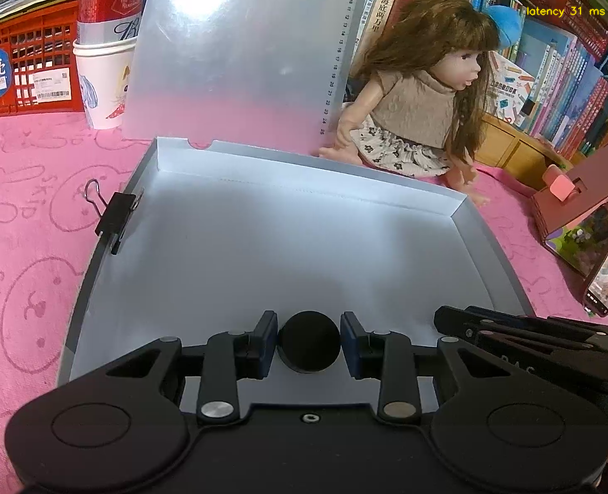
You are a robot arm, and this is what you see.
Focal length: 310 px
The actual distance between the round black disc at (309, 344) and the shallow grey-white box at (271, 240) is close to 8.2 centimetres.
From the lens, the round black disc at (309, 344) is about 16.3 centimetres away.
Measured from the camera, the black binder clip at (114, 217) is 15.5 centimetres away.
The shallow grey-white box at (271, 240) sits 21.7 centimetres from the camera.
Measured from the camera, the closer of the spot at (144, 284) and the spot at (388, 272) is the spot at (144, 284).
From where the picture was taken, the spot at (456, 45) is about 22.7 centimetres away.
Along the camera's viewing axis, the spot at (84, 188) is 20.4 centimetres out.
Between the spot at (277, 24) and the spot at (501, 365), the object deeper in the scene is the spot at (277, 24).
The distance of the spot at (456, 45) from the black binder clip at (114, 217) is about 31.8 centimetres.
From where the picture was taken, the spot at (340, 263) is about 22.1 centimetres away.
